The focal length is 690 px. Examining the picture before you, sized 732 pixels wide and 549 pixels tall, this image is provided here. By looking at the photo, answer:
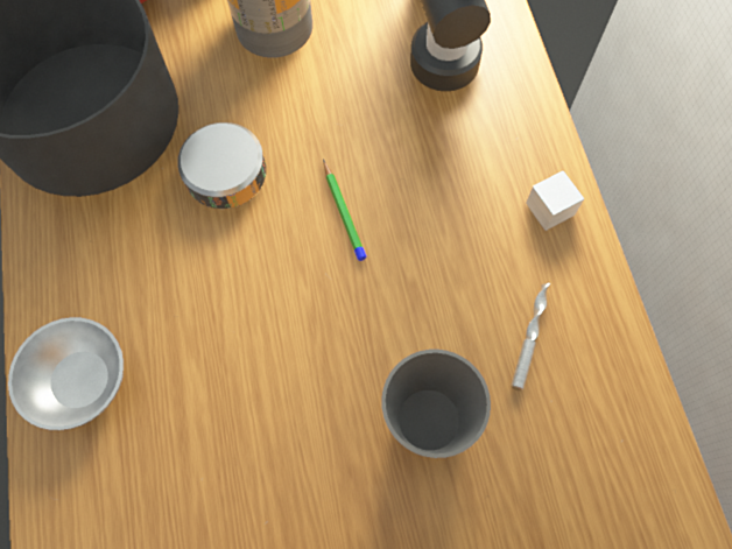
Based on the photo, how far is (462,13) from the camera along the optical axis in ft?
2.128

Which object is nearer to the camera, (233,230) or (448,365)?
(448,365)

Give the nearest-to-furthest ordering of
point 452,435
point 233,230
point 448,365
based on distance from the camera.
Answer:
point 448,365 → point 452,435 → point 233,230

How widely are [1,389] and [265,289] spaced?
100.2 cm

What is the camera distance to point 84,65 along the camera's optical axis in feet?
2.524

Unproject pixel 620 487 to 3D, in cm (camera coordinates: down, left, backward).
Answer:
(18.5, -22.1, -60.1)

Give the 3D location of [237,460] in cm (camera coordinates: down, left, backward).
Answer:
(16.5, 11.4, -61.5)

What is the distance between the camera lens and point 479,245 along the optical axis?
2.252 feet

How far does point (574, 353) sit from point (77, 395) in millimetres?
459

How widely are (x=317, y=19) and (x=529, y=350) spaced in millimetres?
444

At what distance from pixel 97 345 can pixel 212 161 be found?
208mm

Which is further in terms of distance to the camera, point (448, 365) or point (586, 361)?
point (586, 361)

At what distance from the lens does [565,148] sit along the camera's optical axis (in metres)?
0.725

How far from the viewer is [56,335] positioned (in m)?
0.639

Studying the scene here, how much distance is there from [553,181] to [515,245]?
0.233 feet

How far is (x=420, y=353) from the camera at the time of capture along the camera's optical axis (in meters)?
0.558

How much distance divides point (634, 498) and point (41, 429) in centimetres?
52.9

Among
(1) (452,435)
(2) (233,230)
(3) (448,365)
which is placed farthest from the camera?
(2) (233,230)

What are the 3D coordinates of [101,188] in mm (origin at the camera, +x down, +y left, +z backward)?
(-88, 269, -707)

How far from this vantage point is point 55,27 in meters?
0.747

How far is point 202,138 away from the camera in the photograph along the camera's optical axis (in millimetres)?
696

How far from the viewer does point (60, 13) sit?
2.405 feet
